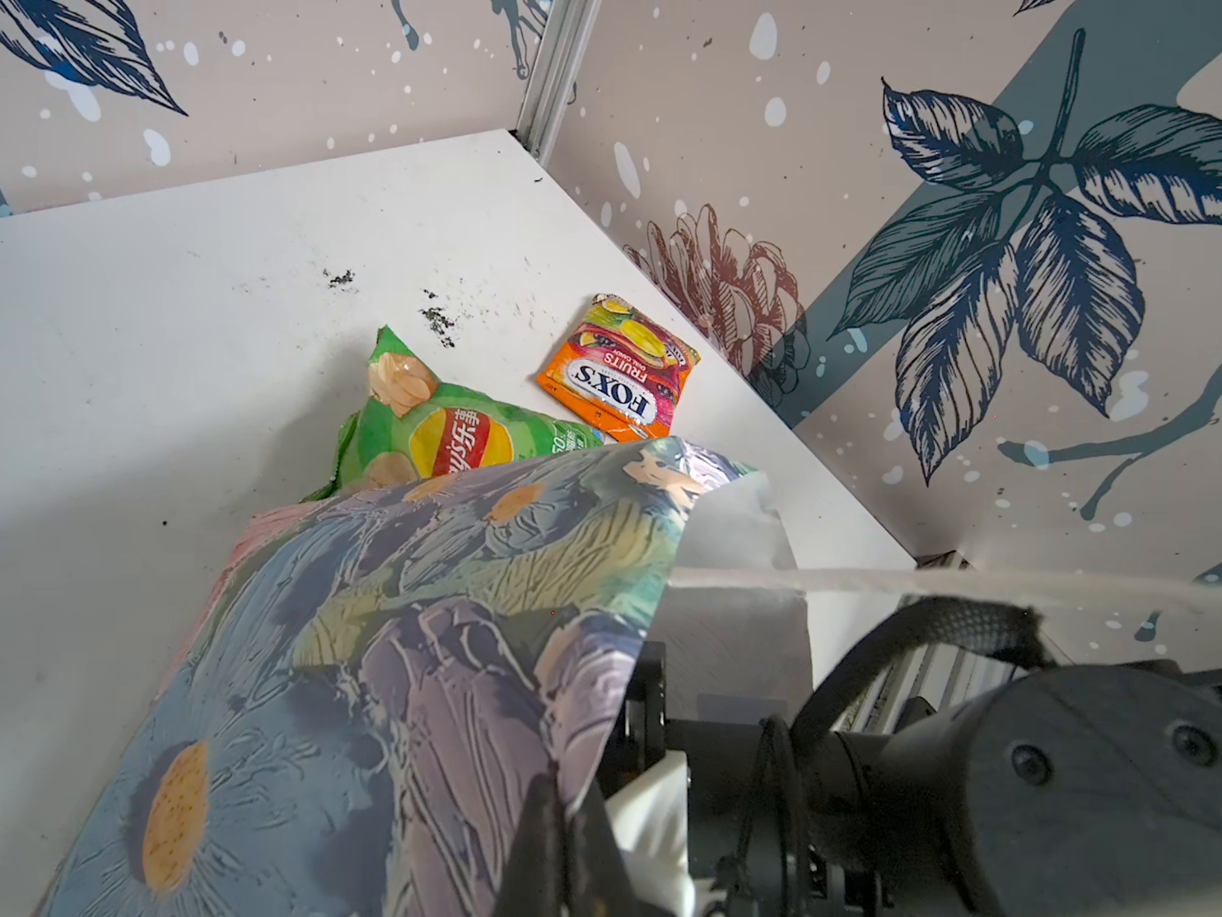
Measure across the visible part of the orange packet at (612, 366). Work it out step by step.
Physical size: about 12.5 cm
Edges: (569, 336), (675, 410)
Size in the image = sqrt((675 - 569)^2 + (410 - 336)^2) = 129 px
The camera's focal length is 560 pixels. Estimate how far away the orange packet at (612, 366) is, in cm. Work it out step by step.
Distance = focal length * physical size / size in the image = 560 * 12.5 / 129 = 54.3 cm
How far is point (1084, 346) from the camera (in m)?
0.476
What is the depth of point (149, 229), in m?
0.455
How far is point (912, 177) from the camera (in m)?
0.503
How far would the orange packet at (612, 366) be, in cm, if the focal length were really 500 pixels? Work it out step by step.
Distance = focal length * physical size / size in the image = 500 * 12.5 / 129 = 48.4 cm
